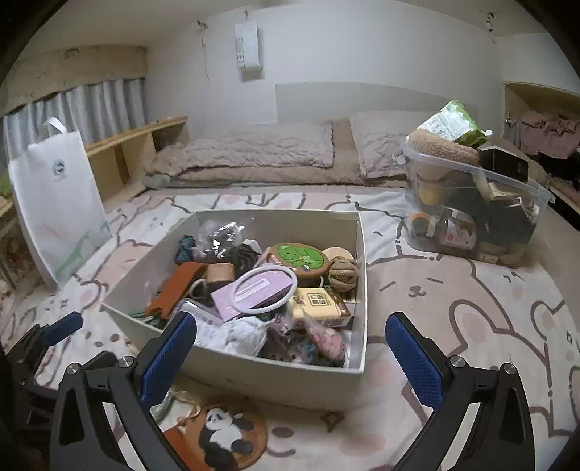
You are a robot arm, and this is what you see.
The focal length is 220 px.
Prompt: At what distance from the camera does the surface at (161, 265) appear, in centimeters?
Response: 32.1

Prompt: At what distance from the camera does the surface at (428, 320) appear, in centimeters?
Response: 28.0

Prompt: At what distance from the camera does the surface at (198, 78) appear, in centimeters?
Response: 92.2

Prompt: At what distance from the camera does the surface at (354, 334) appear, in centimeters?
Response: 23.5

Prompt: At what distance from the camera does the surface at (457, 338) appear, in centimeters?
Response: 24.1

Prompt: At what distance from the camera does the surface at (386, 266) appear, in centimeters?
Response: 39.3

